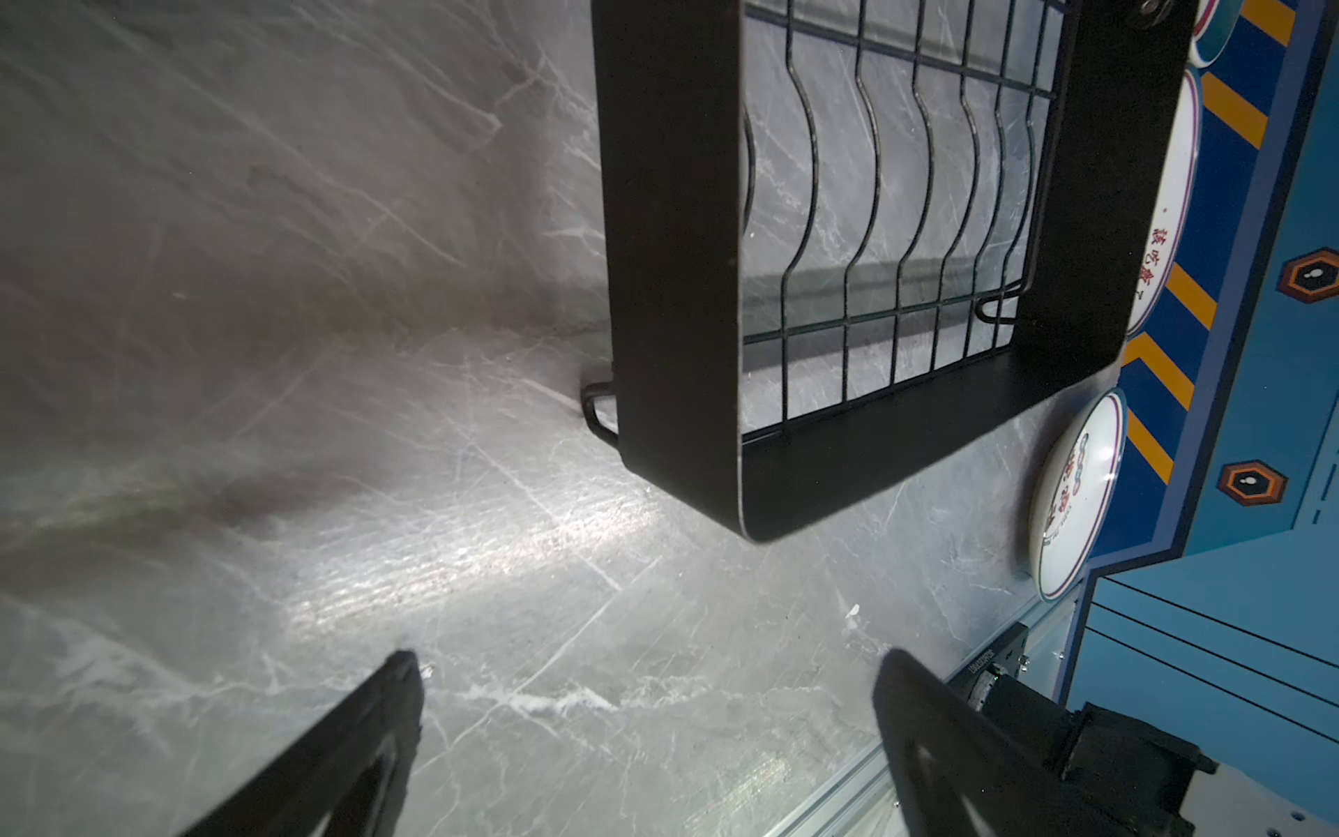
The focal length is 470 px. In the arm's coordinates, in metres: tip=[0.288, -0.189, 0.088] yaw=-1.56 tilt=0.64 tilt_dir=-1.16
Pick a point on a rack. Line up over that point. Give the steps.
Rack: at (1015, 326)
Going straight down, the gripper lands at: (529, 529)
Error right in the picture ≈ 0.298 m
Error up in the picture ≈ 0.051 m
Picture right, in the arm's axes = (cos(yaw), sin(yaw)) = (cos(-1.56), sin(-1.56)) = (0.011, -1.000)
Picture up, in the arm's axes = (-sin(yaw), cos(yaw)) = (1.000, 0.011)
Move = error right × picture right + error up × picture up = 0.298 × (0.011, -1.000) + 0.051 × (1.000, 0.011) = (0.054, -0.297) m
Target = tip + move = (0.288, -0.189) + (0.054, -0.297) = (0.342, -0.486) m
Distance to move = √(0.054² + (-0.297)²) = 0.302 m
Lined up to begin with (within 0.02 m)? 0.302 ≥ 0.02, so no
